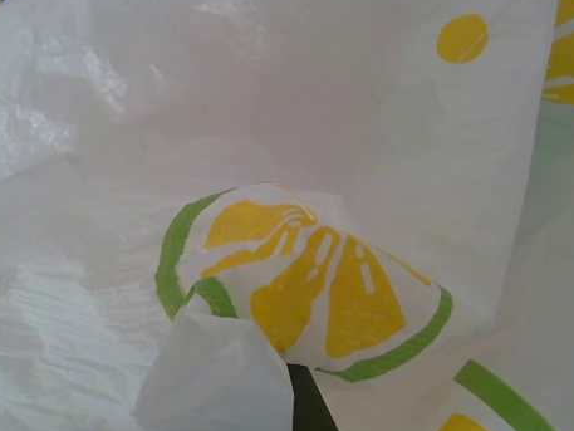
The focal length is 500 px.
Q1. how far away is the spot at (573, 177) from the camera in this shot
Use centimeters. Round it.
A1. 19 cm.

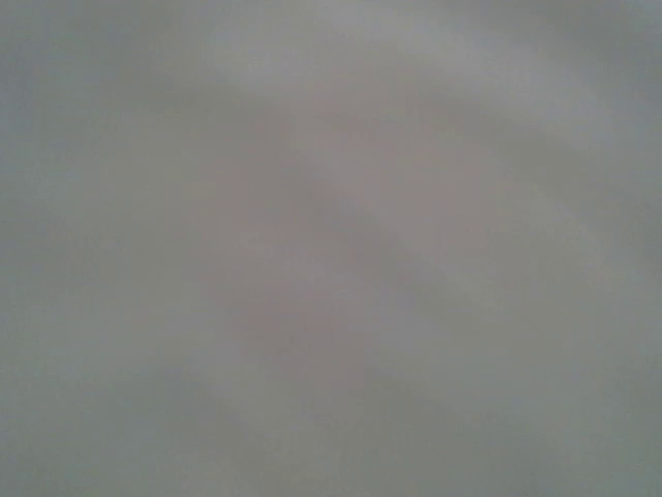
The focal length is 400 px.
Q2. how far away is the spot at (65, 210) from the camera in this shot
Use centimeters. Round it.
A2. 14 cm.

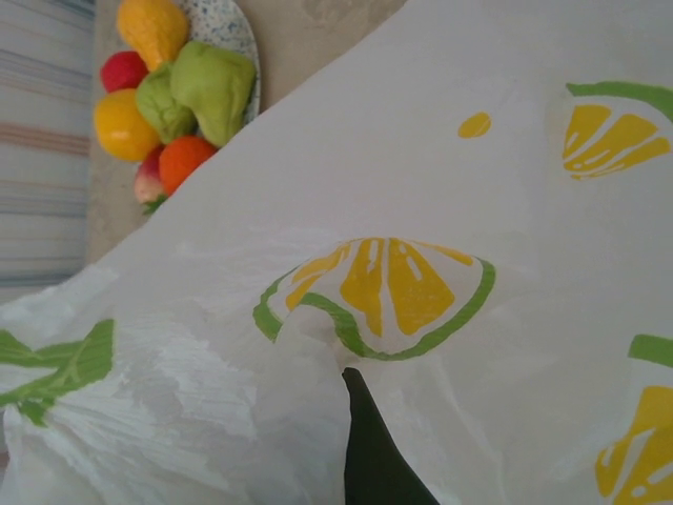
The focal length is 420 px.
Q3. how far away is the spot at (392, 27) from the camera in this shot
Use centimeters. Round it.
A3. 27 cm.

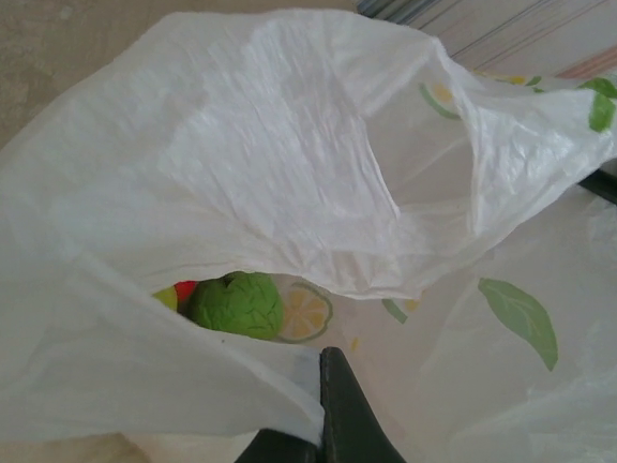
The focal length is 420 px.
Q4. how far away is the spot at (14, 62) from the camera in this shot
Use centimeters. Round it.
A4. 30 cm.

